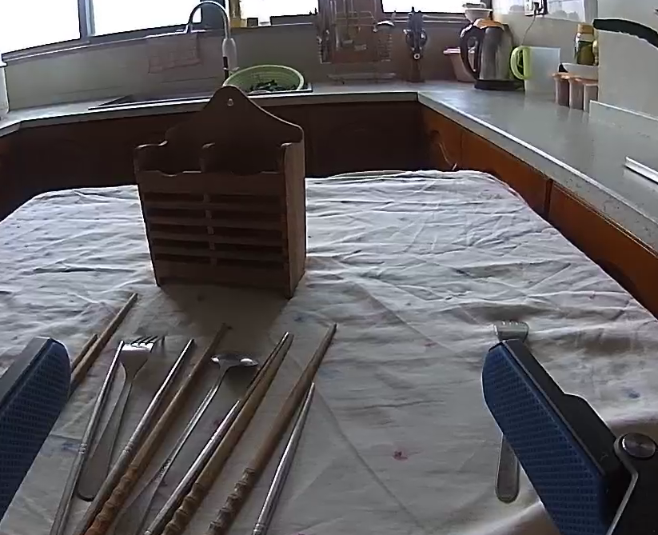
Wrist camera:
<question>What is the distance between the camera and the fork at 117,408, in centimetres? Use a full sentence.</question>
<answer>The camera is separated from the fork at 117,408 by 30.6 cm.</answer>
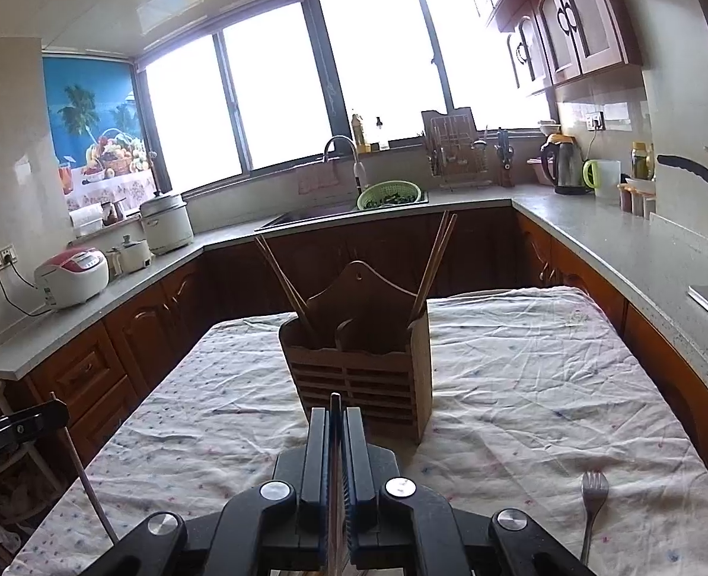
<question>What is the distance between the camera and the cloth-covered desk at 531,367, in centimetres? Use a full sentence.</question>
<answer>The camera is separated from the cloth-covered desk at 531,367 by 45.0 cm.</answer>
